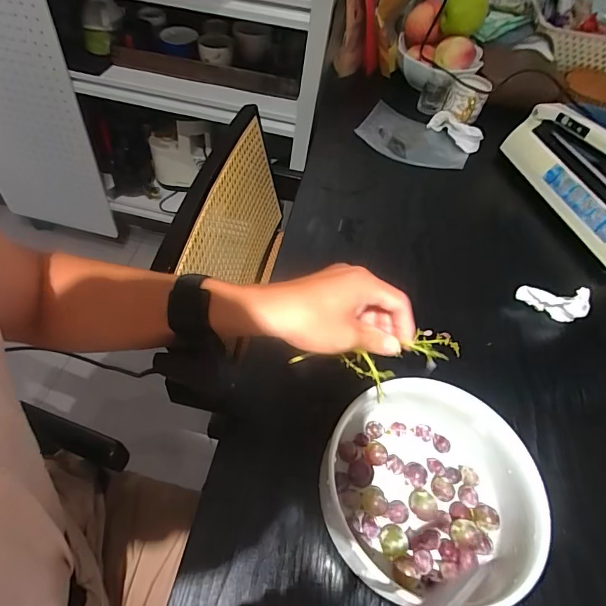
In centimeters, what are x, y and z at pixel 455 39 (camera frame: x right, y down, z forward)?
(28.8, -51.2, 80.7)

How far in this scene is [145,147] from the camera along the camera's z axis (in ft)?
3.91

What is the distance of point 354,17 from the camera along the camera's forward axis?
82.1 centimetres

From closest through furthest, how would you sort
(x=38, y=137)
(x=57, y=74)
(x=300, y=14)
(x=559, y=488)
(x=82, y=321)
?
(x=82, y=321) → (x=559, y=488) → (x=300, y=14) → (x=57, y=74) → (x=38, y=137)

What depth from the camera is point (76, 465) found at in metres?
0.49

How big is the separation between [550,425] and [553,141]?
46.0 centimetres

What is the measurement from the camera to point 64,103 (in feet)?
3.14

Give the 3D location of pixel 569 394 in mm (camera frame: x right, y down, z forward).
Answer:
(314, 108, 527)

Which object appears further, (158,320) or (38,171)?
(38,171)

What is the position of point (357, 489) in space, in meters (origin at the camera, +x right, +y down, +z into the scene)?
(0.046, 0.169, 0.390)

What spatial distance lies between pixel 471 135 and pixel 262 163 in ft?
1.25

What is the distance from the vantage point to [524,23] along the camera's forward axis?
0.92 m

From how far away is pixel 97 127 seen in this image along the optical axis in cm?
118.8

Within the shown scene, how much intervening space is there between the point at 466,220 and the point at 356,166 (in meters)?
0.20

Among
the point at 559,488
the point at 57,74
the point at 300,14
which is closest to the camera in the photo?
the point at 559,488

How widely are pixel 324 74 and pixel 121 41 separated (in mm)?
487

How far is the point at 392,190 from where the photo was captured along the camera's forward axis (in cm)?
66.0

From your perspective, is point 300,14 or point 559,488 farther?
point 300,14

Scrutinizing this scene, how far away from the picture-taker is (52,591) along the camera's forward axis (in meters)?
0.31

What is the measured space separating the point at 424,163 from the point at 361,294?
48.7 cm

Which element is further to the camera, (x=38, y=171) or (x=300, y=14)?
(x=38, y=171)

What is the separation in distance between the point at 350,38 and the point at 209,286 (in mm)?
761

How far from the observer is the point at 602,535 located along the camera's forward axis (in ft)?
1.37
